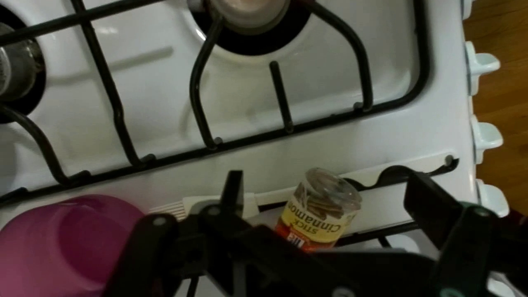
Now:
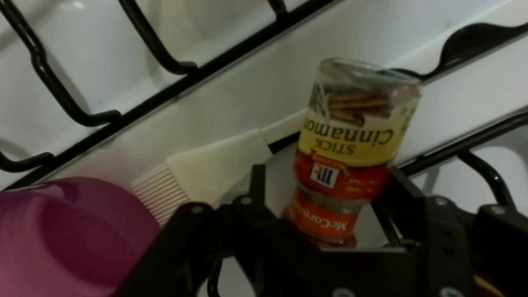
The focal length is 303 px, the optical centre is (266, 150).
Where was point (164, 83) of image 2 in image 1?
[194, 145]
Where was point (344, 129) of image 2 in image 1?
[313, 219]
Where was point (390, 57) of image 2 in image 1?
[348, 170]
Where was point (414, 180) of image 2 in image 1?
[347, 247]
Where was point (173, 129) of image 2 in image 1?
[192, 178]
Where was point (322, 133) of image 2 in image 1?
[300, 216]
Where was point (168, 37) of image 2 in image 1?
[207, 116]
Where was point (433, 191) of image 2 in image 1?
hidden
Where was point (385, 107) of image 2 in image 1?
[338, 213]
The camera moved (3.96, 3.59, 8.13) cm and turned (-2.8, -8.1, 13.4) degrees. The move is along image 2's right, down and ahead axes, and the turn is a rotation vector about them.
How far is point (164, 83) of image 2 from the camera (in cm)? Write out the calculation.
In image 1: (194, 145)
Lens distortion: small
With the camera's turn undone = (194, 145) rotated by (2.8, 8.1, -13.4) degrees = (237, 142)
Shift in x = 237 - 164 = 73 px
Pixels from centre = 237 - 266 = -29 px
Depth = (focal length * move right - pixels from centre * move ahead) / shift = (303 * 3.96 - (-29) * 8.13) / 73 = (1199.88 - (-235.77)) / 73 = 1435.65 / 73 = 19.7 cm
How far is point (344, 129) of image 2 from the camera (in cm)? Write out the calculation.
In image 1: (313, 219)
Lens distortion: small
With the camera's turn undone = (313, 219) rotated by (2.8, 8.1, -13.4) degrees = (371, 188)
Shift in y = 188 - 129 = 59 px
Pixels from centre = 188 - 150 = 38 px
Depth = (focal length * move down - pixels from centre * move ahead) / shift = (303 * 3.59 - 38 * 8.13) / 59 = (1087.77 - 308.94) / 59 = 778.83 / 59 = 13.2 cm
